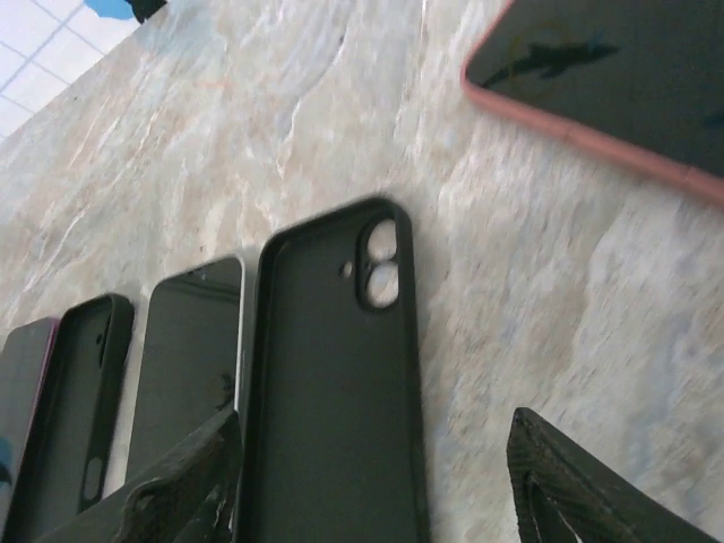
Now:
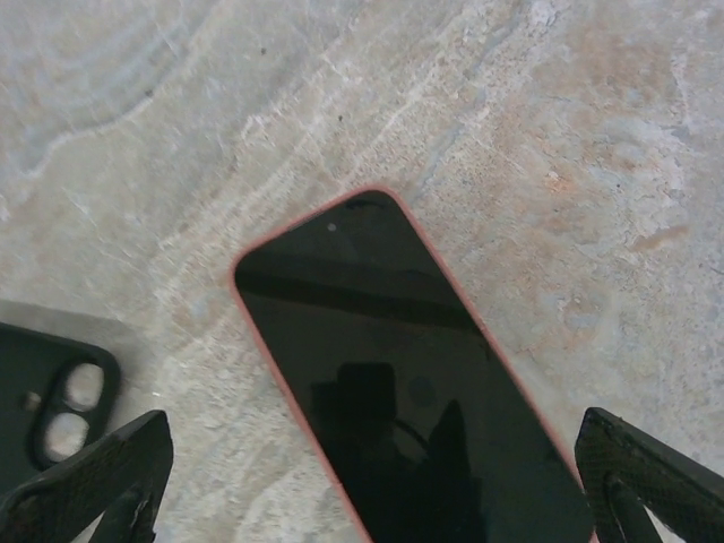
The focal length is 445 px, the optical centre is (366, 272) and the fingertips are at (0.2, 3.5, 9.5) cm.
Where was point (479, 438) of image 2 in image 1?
out of view
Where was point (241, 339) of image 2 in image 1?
[501, 137]
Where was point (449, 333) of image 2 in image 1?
out of view
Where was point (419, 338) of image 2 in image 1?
out of view
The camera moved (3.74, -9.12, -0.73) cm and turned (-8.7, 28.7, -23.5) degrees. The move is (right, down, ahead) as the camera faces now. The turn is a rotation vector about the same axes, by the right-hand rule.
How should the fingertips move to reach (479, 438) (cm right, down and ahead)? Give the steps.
Same point in image 1: out of view, so can't triangulate
Depth by eye ≈ 15.0 cm
Right of the camera = (x − centre x) × depth ÷ focal length = (479 − 366) × 15.0 ÷ 445 = 3.8 cm
Down from the camera = (y − centre y) × depth ÷ focal length = (438 − 272) × 15.0 ÷ 445 = 5.6 cm
From the fingertips = (right, down, depth) − fingertips = (3.8, 5.6, 15.0) − (0.2, 3.5, 9.5) = (3.6, 2.1, 5.5) cm
Between the fingers? no
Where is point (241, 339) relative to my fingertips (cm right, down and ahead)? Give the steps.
Same point in image 1: (501, 137)
Lens distortion: small
With the camera's turn undone = (501, 137) rotated by (8.7, -28.7, 23.5) degrees = (337, 90)
Disparity in y = 90 − 339 = -249 px
Pixels from centre = 90 − 272 = -182 px
Depth = (focal length × move down − pixels from centre × move ahead) ÷ disparity = (445 × (-9.12) − (-182) × (-0.73)) ÷ (-249) = (-4058.4 − 132.86) ÷ (-249) = -4191.26 ÷ (-249) = 16.8 cm
Right of the camera = (x − centre x) × depth ÷ focal length = (241 − 366) × 16.8 ÷ 445 = -4.7 cm
Down from the camera = (y − centre y) × depth ÷ focal length = (339 − 272) × 16.8 ÷ 445 = 2.5 cm
From the fingertips = (right, down, depth) − fingertips = (-4.7, 2.5, 16.8) − (0.2, 3.5, 9.5) = (-4.9, -1.0, 7.3) cm
Between the fingers? no
